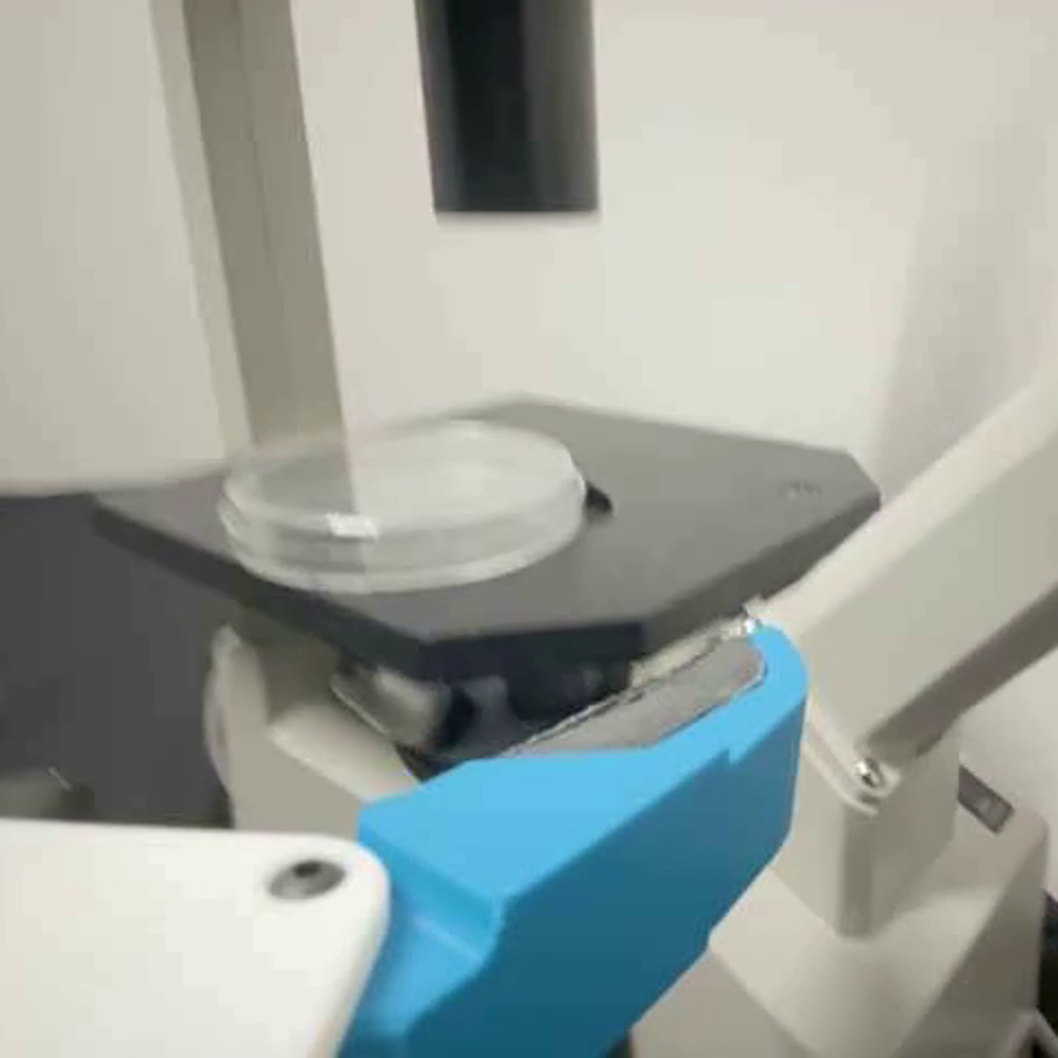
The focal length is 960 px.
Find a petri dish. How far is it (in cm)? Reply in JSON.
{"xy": [435, 534], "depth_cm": 21.9}
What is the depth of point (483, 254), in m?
0.567
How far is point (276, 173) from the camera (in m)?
0.351
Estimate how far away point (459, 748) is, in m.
0.277
